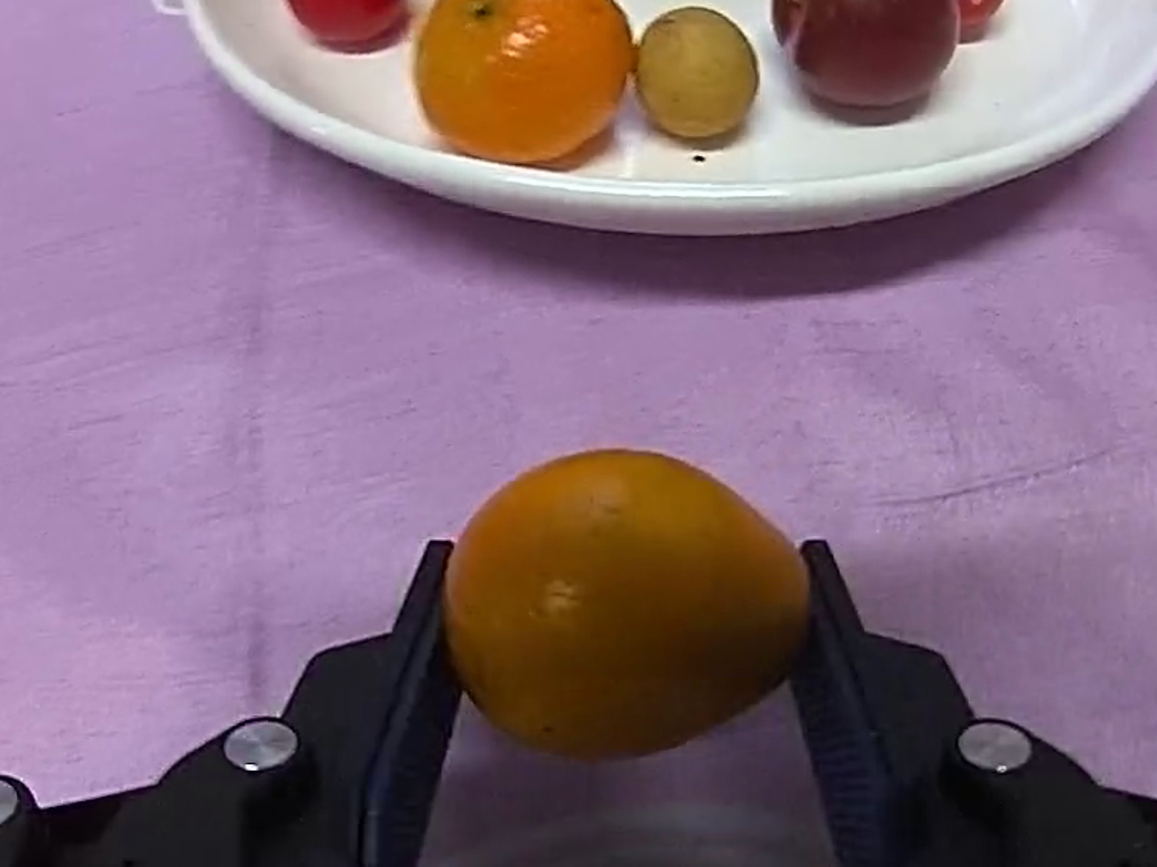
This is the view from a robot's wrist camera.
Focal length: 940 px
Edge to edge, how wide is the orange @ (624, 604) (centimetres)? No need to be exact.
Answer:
Just about 4 cm.
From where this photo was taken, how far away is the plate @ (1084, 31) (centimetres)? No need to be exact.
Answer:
Its depth is about 20 cm.
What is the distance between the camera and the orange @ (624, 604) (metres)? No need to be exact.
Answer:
Roughly 0.09 m from the viewpoint.
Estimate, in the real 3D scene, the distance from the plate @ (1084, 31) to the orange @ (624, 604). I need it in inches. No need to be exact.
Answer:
roughly 7 in
